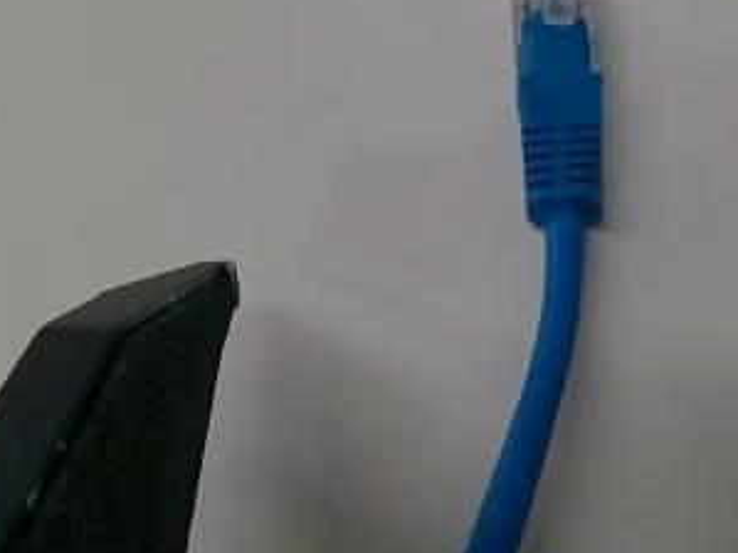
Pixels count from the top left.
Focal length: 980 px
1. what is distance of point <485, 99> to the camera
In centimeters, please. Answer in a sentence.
The distance from the camera to point <485, 99> is 13.6 centimeters.
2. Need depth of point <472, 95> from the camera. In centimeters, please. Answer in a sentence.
The range from the camera to point <472, 95> is 13.7 centimeters.
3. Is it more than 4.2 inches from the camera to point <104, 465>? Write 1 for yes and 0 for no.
0
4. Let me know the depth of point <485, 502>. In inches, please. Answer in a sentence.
The distance between the lens and point <485, 502> is 4.3 inches.
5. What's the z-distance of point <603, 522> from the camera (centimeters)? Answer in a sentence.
Seen from the camera, point <603, 522> lies at a depth of 11.0 centimeters.
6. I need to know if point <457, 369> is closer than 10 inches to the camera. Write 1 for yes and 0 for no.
1
